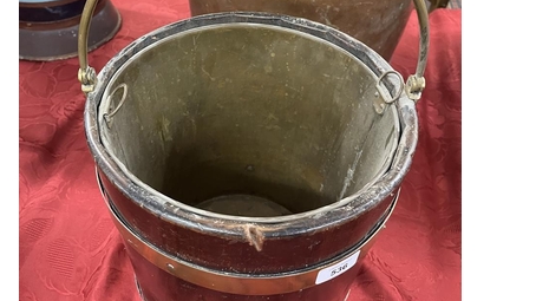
Input: Under 300 mm from the camera, the bucket rim @ (242, 222)?
(1) No
(2) Yes
Output: 1
Input: what is the distance from camera to point (270, 129) minus the distance to the metal strap band @ (236, 279)
(1) 311 mm
(2) 74 mm
(3) 36 mm
(4) 152 mm
Output: 1
Input: Compute the depth difference, point (352, 97) minus point (137, 195).
(1) 207 mm
(2) 130 mm
(3) 82 mm
(4) 327 mm
Output: 1
Input: what depth is point (275, 20) at
(1) 1830 mm
(2) 174 mm
(3) 381 mm
(4) 835 mm
Output: 4
Input: What is the Euclidean distance between the metal strap band @ (236, 279) and the bucket rim @ (242, 222)?
(1) 278 mm
(2) 70 mm
(3) 140 mm
Output: 2
Input: distance from point (352, 97) to point (270, 129)?
(1) 98 mm
(2) 36 mm
(3) 160 mm
(4) 59 mm
Output: 3
